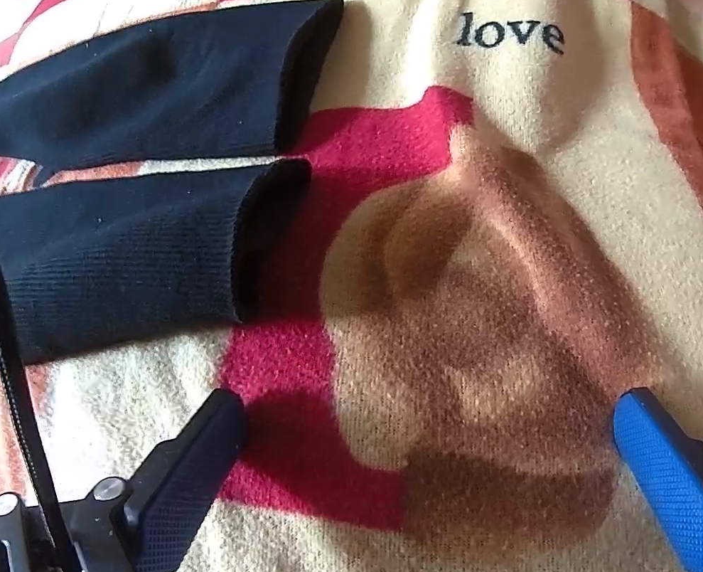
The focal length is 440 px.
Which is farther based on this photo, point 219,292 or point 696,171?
point 696,171

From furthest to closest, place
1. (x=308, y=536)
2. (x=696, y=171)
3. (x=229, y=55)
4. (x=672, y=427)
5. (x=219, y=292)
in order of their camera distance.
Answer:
(x=229, y=55)
(x=696, y=171)
(x=219, y=292)
(x=308, y=536)
(x=672, y=427)

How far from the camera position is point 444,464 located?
0.333 feet

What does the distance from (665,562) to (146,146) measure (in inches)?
10.11

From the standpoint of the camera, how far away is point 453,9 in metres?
0.180

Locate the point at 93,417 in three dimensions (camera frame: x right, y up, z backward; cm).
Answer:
(-9.0, -4.4, -12.7)

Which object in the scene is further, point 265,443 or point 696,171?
point 696,171

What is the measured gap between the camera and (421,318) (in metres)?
0.124

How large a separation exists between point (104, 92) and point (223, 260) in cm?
18.2

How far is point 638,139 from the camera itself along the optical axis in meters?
0.150

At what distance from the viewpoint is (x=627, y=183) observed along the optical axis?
13.8 cm

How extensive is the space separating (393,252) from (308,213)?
0.036 meters

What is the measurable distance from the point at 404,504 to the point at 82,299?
12.0cm

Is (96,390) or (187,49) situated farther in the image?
(187,49)

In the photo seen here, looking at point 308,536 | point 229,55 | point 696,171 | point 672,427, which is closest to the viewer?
point 672,427

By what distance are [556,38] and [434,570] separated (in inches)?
8.27

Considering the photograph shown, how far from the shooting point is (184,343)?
135 mm

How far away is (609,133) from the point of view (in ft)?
0.501

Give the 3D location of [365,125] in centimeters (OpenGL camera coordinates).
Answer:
(0.4, 6.7, -17.6)

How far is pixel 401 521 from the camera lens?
0.315ft

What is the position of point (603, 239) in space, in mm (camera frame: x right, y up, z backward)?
(83, 15, -128)

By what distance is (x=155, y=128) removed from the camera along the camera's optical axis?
19.6cm

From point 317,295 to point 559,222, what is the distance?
81 millimetres
